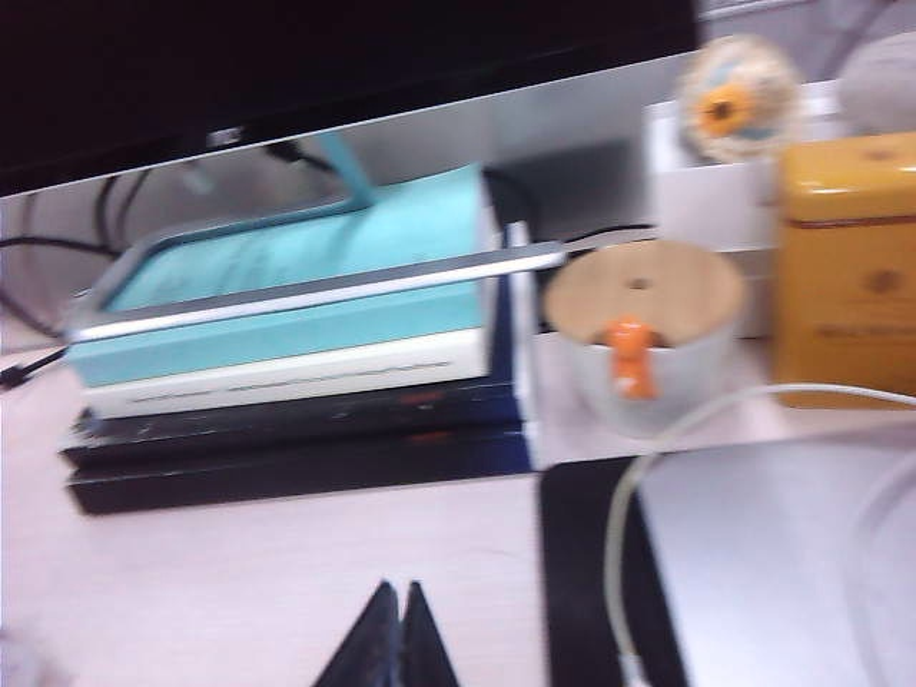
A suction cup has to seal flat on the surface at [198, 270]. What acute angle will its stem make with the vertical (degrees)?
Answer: 1°
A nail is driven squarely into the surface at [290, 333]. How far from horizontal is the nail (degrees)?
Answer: 4°
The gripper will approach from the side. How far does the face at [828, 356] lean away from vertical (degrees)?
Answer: 1°
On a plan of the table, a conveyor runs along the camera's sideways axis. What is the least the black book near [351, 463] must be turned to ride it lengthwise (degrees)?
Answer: 4°
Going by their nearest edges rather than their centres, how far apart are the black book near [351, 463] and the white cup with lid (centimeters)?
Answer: 4 cm
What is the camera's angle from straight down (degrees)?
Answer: 55°
